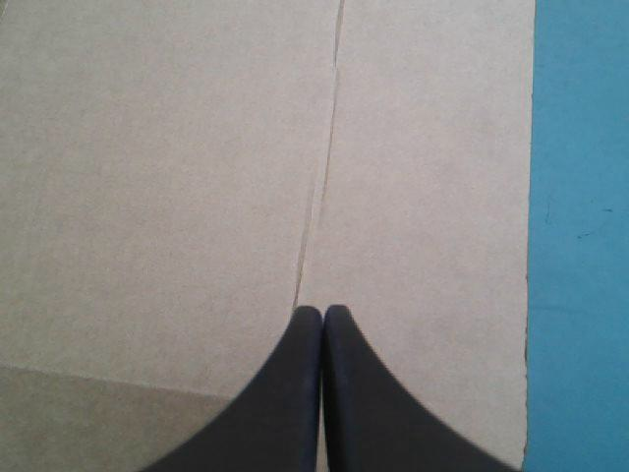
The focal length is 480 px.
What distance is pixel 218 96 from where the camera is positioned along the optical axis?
0.845 ft

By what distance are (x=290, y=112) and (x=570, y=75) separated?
0.144 meters

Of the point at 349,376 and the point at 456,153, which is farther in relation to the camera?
the point at 456,153

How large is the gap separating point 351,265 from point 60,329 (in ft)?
0.453

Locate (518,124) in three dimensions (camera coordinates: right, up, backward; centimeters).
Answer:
(10.2, 4.4, -24.3)

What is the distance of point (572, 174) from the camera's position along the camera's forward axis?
234 mm

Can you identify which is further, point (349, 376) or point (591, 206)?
point (591, 206)

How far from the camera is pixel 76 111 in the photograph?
0.850 ft

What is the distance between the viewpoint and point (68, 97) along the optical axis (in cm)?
26.1

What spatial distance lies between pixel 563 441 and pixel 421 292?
82 mm

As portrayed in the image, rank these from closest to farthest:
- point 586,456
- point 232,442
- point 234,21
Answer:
point 232,442 < point 586,456 < point 234,21

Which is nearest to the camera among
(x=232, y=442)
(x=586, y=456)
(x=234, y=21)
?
(x=232, y=442)

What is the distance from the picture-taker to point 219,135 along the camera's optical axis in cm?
25.1

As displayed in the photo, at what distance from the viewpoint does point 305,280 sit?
0.227 m

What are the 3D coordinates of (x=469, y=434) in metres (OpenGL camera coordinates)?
(0.065, -0.092, -0.205)

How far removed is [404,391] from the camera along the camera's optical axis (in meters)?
0.081

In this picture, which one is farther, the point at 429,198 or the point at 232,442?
the point at 429,198

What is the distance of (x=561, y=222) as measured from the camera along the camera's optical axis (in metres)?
0.228

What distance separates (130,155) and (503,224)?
18.8 centimetres

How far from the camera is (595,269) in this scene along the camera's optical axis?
0.221 m

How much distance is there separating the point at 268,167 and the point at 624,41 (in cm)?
19.4

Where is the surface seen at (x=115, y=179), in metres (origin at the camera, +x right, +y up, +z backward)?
(-0.100, 0.017, -0.247)
